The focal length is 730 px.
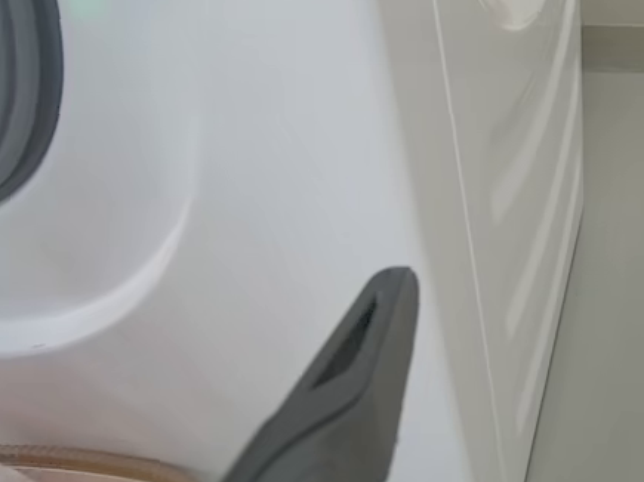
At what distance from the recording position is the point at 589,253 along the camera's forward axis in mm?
734

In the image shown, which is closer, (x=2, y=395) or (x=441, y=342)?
(x=441, y=342)

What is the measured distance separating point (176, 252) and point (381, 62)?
0.474 ft

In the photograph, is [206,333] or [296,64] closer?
[296,64]

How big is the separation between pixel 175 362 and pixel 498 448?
18.9 cm

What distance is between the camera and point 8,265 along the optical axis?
437 millimetres

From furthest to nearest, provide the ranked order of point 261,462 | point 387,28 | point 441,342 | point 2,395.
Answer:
point 2,395 > point 441,342 > point 387,28 > point 261,462

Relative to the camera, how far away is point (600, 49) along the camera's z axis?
1.024 m

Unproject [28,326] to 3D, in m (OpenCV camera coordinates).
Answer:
(-0.154, 0.046, 0.454)

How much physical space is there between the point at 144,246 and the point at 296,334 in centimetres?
8.4

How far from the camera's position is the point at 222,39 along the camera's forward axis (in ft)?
0.856

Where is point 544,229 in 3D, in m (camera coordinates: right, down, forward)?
(0.165, -0.008, 0.537)

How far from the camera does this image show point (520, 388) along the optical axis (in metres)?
0.494

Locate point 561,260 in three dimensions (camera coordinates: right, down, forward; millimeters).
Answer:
(217, 19, 648)

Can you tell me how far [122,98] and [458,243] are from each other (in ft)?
0.491

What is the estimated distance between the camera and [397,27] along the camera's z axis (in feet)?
0.808

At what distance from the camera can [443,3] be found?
11.09 inches

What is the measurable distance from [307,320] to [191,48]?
131 mm

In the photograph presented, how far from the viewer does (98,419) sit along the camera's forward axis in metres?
0.476

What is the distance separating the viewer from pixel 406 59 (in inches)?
10.07

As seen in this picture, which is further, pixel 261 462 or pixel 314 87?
pixel 314 87

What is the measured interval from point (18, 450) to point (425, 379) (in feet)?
0.996

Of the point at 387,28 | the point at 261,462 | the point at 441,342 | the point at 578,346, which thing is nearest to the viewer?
the point at 261,462
